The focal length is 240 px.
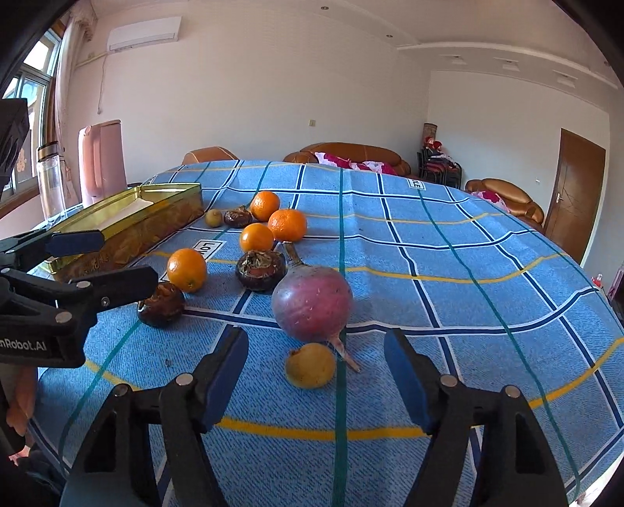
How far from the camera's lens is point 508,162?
2.57 meters

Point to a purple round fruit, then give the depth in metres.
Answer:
[312, 302], 0.130 metres

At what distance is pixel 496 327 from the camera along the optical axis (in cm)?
16.2

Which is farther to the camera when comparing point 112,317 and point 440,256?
point 440,256

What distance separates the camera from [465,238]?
0.30m

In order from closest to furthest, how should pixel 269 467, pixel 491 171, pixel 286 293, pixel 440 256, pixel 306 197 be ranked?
1. pixel 269 467
2. pixel 286 293
3. pixel 440 256
4. pixel 306 197
5. pixel 491 171

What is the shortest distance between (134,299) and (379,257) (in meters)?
0.23

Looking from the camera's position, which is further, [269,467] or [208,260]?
[208,260]

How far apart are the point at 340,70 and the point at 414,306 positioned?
3.47 m

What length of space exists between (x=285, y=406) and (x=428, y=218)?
1.184ft

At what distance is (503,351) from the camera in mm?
139

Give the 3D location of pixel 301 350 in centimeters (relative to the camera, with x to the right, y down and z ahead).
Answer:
(-0.7, 4.3, 12.2)

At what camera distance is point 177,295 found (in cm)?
15.6

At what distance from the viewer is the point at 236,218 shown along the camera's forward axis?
30.7cm

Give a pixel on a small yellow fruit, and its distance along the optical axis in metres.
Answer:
(310, 365), 0.115 metres

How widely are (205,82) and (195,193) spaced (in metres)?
2.48

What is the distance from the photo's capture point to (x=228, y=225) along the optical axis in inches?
12.35

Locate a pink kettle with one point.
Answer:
(101, 160)

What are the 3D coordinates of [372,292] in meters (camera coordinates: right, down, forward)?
(0.049, 0.020, 0.200)

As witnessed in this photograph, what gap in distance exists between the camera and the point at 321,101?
252.0cm

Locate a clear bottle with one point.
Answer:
[51, 179]
